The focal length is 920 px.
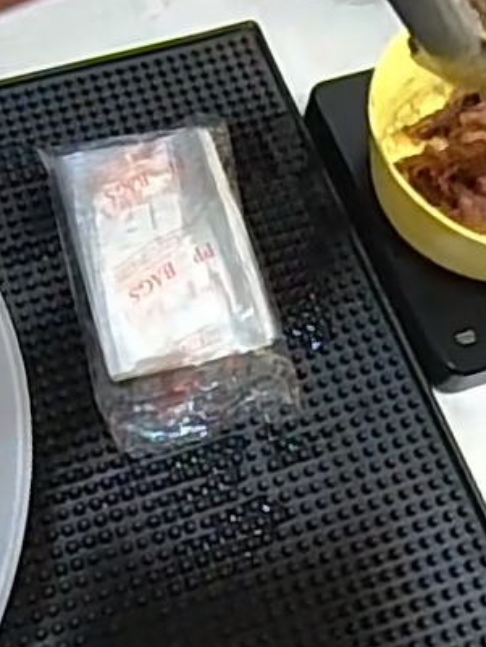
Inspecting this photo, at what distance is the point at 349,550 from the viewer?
0.346m

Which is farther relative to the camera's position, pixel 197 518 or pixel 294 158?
pixel 294 158

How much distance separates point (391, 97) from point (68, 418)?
0.194m

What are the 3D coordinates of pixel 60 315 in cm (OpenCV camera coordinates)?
(-7.4, -0.3, 37.0)

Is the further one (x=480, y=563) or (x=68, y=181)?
(x=68, y=181)

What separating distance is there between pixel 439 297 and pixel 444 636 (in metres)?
0.126

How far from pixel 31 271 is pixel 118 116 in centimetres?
9.0

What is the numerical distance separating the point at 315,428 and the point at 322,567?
0.172ft

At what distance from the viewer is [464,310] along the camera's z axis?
1.215ft

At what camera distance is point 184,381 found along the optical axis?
359 millimetres

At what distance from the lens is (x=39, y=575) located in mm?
326

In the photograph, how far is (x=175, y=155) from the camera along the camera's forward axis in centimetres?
39.0

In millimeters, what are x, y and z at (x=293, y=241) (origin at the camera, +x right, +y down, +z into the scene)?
(21, -35, 395)

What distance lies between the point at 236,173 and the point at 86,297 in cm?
8.8

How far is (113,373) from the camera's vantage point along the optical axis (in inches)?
14.02

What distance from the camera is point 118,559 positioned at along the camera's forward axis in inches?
13.11

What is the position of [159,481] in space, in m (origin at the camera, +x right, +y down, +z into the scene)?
(-0.032, 0.060, 0.347)

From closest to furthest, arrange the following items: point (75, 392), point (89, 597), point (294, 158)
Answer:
point (89, 597)
point (75, 392)
point (294, 158)

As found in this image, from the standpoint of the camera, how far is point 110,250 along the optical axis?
14.74 inches

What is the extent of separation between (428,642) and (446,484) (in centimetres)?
5.8

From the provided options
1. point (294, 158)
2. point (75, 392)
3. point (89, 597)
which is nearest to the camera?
point (89, 597)

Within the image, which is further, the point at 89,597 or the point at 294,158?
the point at 294,158

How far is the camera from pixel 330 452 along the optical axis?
36.1 centimetres
